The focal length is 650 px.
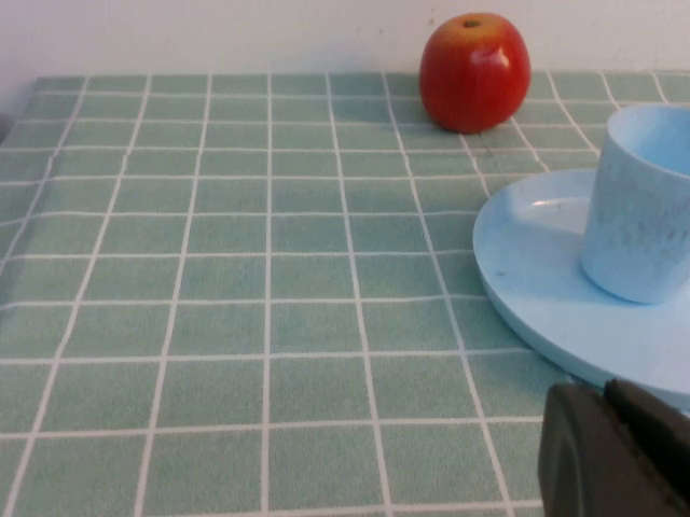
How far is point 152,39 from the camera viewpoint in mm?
563

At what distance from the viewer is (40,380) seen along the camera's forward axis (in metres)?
0.308

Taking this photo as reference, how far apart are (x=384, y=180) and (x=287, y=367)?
18.6cm

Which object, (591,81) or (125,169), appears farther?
(591,81)

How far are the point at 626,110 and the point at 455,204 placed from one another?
0.406 ft

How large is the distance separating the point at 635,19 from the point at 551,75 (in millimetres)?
88

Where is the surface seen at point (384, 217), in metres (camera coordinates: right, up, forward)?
(0.023, 0.031, 0.422)

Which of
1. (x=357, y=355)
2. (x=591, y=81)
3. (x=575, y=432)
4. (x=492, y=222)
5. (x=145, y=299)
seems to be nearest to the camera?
(x=575, y=432)

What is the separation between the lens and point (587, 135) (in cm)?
52.6

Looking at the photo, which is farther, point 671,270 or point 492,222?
point 492,222

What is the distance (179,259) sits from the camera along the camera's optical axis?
381mm

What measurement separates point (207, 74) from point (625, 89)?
14.72 inches

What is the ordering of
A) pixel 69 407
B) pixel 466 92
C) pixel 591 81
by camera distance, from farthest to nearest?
pixel 591 81
pixel 466 92
pixel 69 407

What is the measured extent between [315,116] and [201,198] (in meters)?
0.143

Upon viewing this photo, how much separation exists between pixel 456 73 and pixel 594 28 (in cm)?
20.5

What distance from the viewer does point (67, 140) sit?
0.488 metres

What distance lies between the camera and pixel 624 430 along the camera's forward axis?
3.78 inches

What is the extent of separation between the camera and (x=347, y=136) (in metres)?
0.508

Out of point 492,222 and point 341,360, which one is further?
point 492,222

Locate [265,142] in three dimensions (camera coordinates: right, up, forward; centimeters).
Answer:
(-6.2, 9.2, 49.5)

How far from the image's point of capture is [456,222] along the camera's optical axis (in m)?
0.420

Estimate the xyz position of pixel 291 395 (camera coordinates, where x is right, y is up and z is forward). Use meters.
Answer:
(-0.026, -0.061, 0.305)

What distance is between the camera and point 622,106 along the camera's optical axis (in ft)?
1.871
